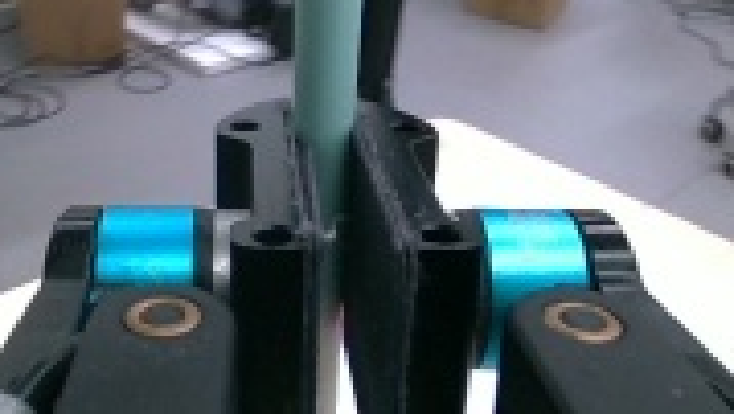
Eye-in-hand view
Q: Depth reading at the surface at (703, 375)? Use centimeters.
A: About 7.1 centimeters.
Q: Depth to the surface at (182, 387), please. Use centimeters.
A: Around 6.3 centimeters.
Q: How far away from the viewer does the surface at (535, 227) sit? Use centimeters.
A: Close to 8.7 centimeters.
